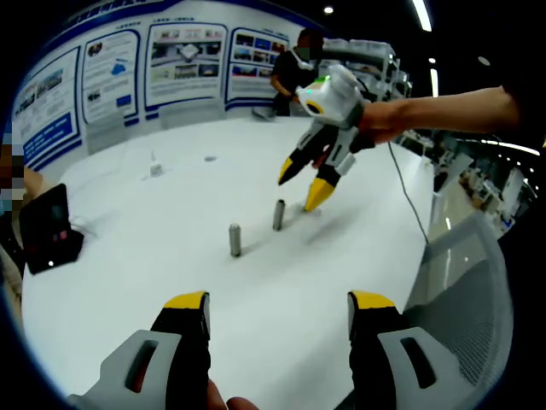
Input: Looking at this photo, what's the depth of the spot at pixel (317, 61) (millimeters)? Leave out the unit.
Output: 2205
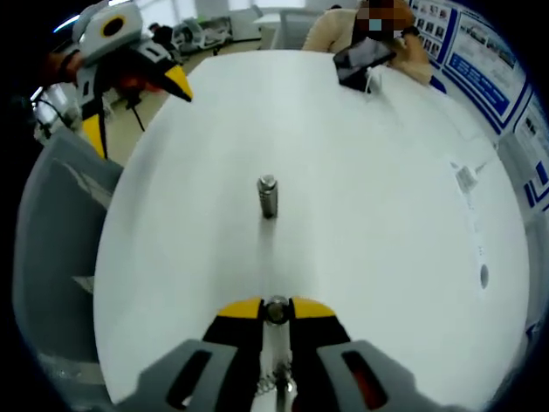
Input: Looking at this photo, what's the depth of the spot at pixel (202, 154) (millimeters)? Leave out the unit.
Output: 223
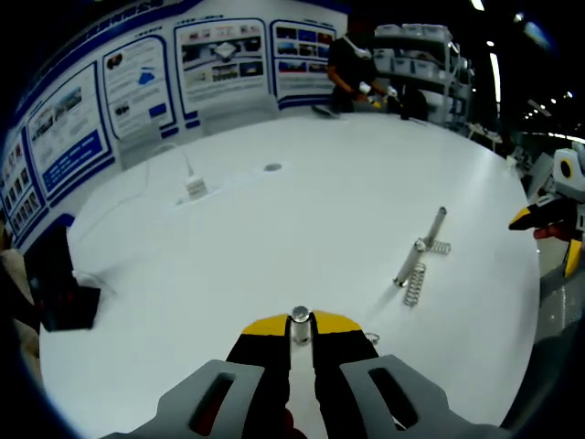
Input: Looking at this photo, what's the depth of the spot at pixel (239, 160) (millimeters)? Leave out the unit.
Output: 473
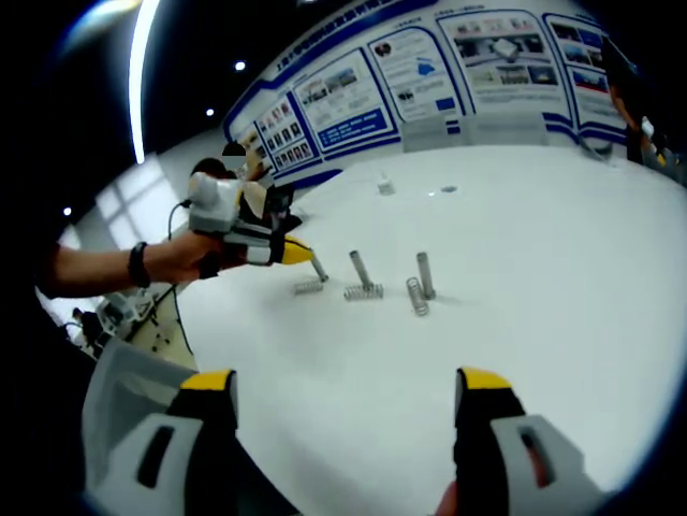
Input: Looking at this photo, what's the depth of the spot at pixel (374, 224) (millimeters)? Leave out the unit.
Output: 462
